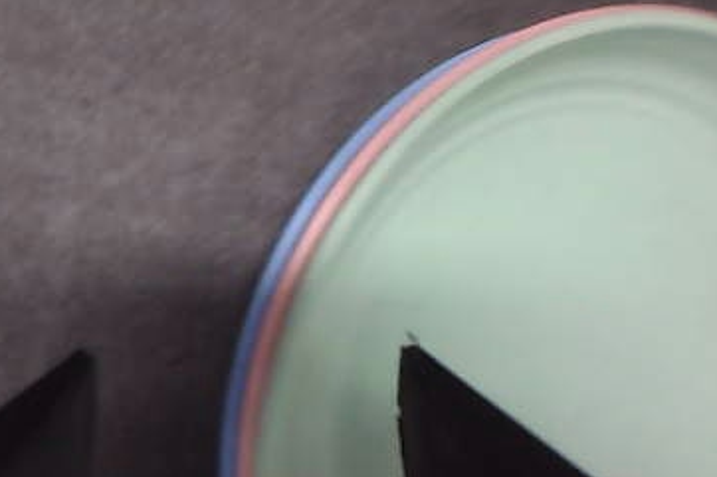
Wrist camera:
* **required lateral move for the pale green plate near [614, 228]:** Right
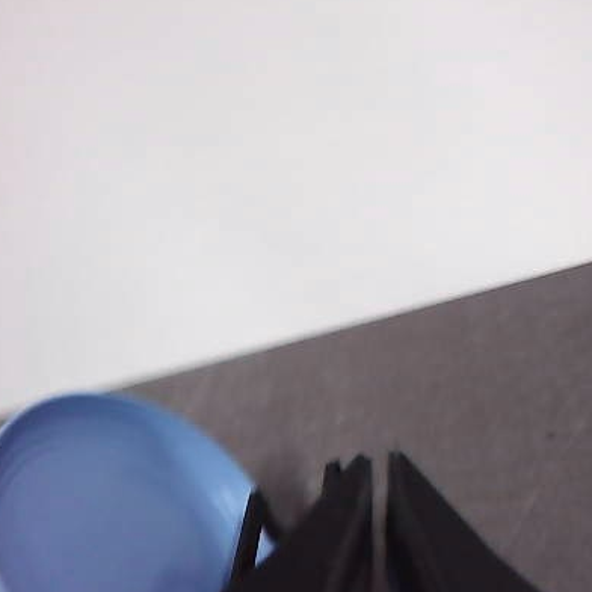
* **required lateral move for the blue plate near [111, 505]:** Left
